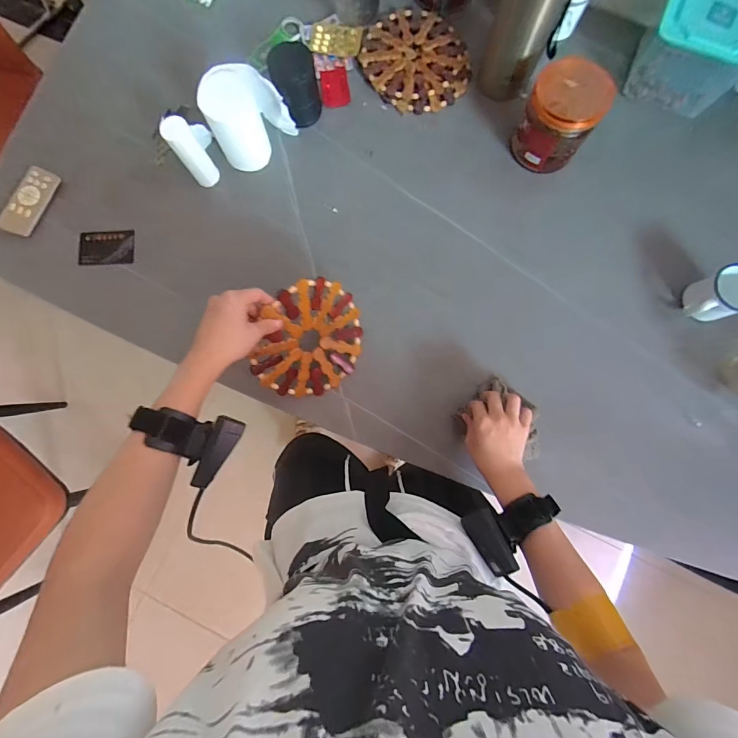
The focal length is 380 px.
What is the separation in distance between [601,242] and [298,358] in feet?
1.703

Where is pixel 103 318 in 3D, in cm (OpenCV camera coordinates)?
(-39.7, -7.5, 56.1)

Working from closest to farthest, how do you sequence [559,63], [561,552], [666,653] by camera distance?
[561,552] < [559,63] < [666,653]

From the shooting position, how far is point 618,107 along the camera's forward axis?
21.86 inches

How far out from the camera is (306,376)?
502 mm

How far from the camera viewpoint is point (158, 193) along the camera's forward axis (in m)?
0.571

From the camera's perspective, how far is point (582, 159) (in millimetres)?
600

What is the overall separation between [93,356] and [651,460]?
153.4 cm

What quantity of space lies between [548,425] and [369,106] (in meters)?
0.672

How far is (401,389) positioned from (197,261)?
1.195ft

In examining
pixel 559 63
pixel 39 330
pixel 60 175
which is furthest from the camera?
pixel 39 330

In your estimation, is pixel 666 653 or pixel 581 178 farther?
pixel 666 653

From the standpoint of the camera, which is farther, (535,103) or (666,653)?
(666,653)

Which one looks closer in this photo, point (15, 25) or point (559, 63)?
point (559, 63)

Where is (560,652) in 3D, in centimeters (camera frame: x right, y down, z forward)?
(11.3, 16.7, 22.1)

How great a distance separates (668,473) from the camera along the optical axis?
0.627 meters

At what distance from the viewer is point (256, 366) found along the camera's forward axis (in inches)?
18.16

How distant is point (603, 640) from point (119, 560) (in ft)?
1.384

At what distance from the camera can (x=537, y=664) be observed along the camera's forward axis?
207 mm

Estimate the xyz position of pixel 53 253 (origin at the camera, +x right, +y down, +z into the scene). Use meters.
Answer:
(-0.464, -0.170, 0.552)

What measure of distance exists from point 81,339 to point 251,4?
43.44 inches

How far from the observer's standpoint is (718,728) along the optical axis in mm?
215

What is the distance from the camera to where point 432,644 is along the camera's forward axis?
0.701 ft
